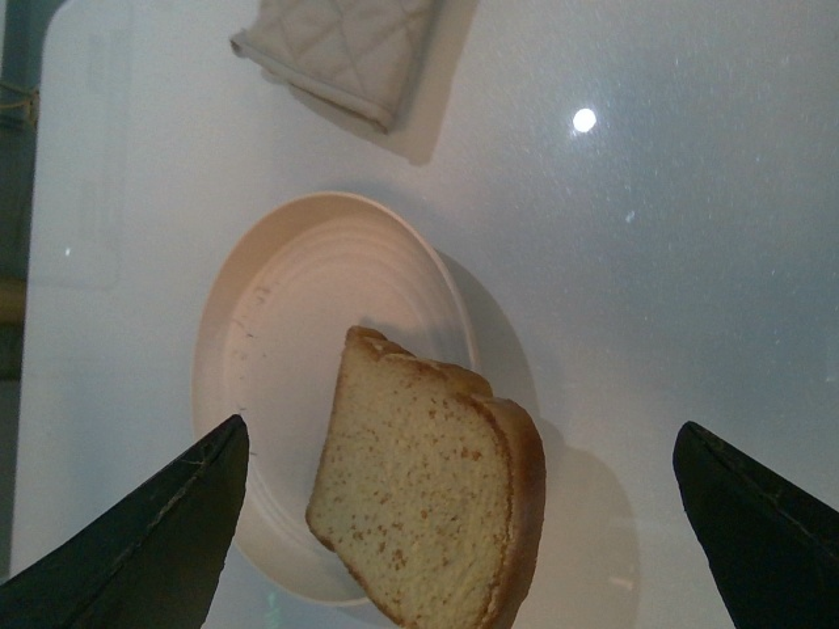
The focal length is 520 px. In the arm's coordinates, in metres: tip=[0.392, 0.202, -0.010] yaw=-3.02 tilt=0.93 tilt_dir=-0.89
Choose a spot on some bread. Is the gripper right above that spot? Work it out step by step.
Bread: pixel (426, 501)
Going straight down, the gripper lands at: (641, 440)
Gap right in the image ≈ -0.073 m
Gap up in the image ≈ -0.025 m
Image right, in the arm's axes = (cos(yaw), sin(yaw)) = (cos(-3.02), sin(-3.02)) = (-0.993, -0.121)
Image up, in the arm's axes = (-sin(yaw), cos(yaw)) = (0.121, -0.993)
Move = gap right × image right + gap up × image up = -0.073 × (-0.993, -0.121) + (-0.025) × (0.121, -0.993) = (0.069, 0.034) m
Target = tip + move = (0.392, 0.202) + (0.069, 0.034) = (0.461, 0.236) m
Length of the move = √(0.069² + 0.034²) = 0.077 m
Lined up (within 0.02 m)? 0.077 ≥ 0.02, so no
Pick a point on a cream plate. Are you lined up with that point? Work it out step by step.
Cream plate: pixel (331, 262)
Going straight down, the gripper lands at: (641, 440)
Gap right in the image ≈ -0.164 m
Gap up in the image ≈ 0.103 m
Image right, in the arm's axes = (cos(yaw), sin(yaw)) = (cos(-3.02), sin(-3.02)) = (-0.993, -0.121)
Image up, in the arm's axes = (-sin(yaw), cos(yaw)) = (0.121, -0.993)
Move = gap right × image right + gap up × image up = -0.164 × (-0.993, -0.121) + 0.103 × (0.121, -0.993) = (0.175, -0.082) m
Target = tip + move = (0.392, 0.202) + (0.175, -0.082) = (0.567, 0.120) m
Length of the move = √(0.175² + (-0.082)²) = 0.193 m
Lined up (within 0.02 m)? 0.193 ≥ 0.02, so no
